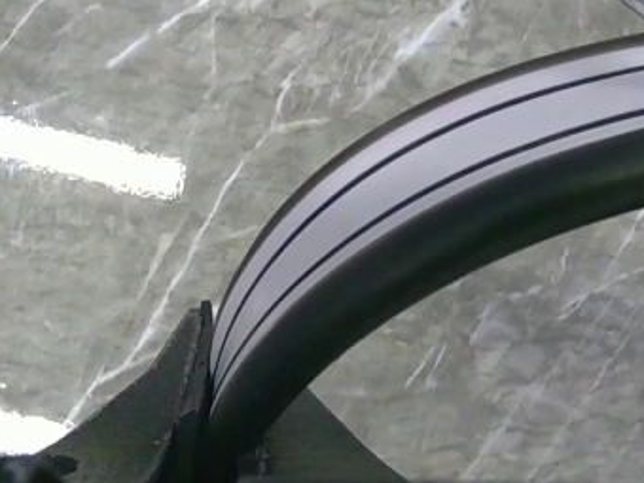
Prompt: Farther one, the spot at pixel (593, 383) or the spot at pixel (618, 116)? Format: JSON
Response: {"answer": "spot at pixel (593, 383)"}

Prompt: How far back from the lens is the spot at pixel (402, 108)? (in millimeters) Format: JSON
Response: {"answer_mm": 377}

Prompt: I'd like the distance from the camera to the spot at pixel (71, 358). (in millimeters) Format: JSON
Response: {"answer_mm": 344}

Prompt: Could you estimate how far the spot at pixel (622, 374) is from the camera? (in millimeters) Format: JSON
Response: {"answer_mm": 401}

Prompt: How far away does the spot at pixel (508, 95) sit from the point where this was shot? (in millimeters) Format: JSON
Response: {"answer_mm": 83}

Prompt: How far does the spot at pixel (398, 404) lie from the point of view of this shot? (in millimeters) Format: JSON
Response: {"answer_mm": 376}

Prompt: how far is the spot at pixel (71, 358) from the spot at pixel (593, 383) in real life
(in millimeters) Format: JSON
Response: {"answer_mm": 267}

